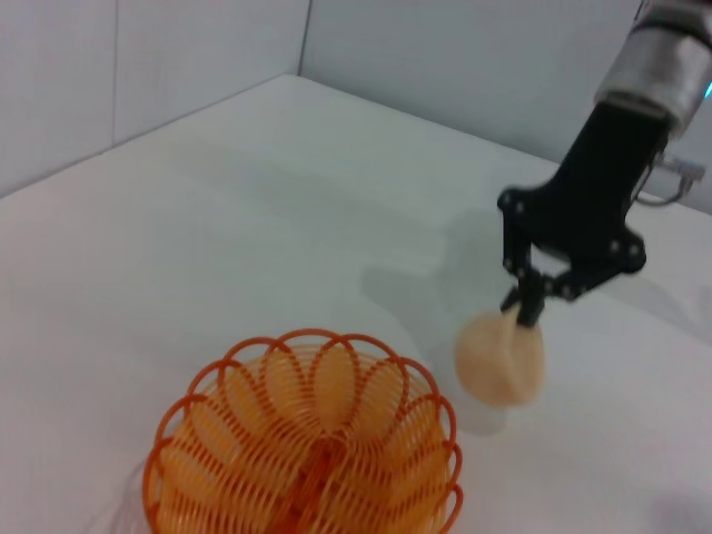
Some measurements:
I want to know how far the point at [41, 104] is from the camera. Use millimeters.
534 mm.
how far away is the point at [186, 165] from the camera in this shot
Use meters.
0.654 m.
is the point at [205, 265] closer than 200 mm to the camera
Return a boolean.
False
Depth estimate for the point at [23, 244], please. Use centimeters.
49.1 cm.
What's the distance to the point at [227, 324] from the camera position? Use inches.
18.4 in.
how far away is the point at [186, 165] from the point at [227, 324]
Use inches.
9.6 in.
